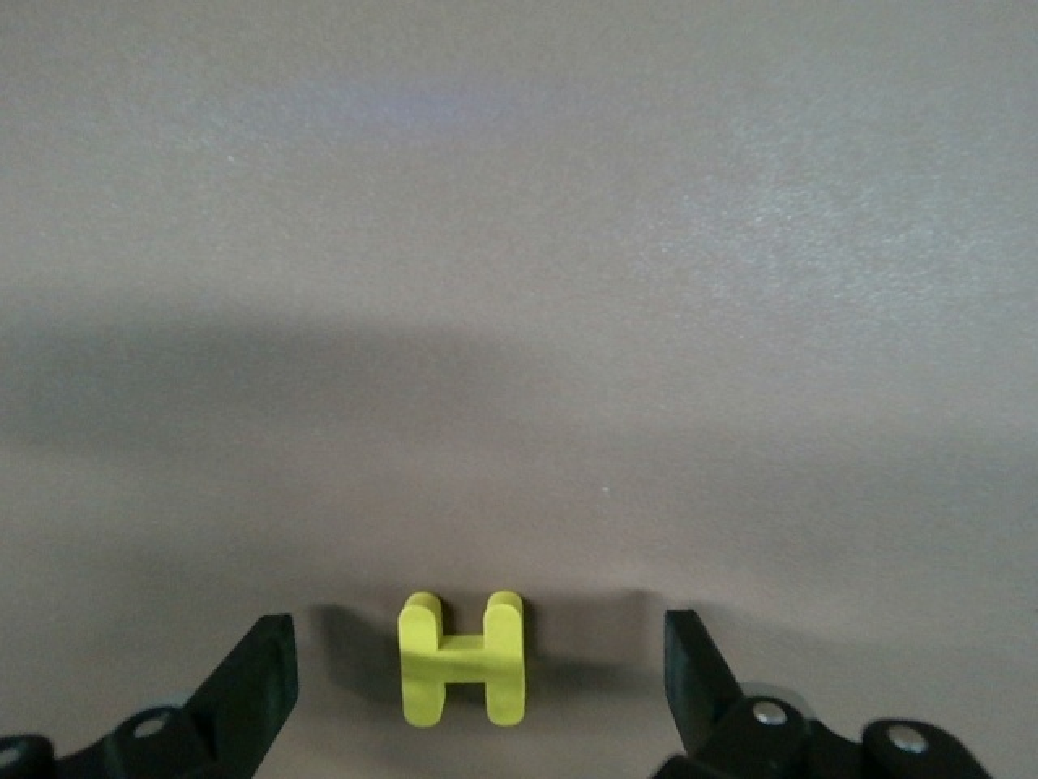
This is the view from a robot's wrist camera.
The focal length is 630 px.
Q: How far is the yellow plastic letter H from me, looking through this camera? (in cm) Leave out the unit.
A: 14.8
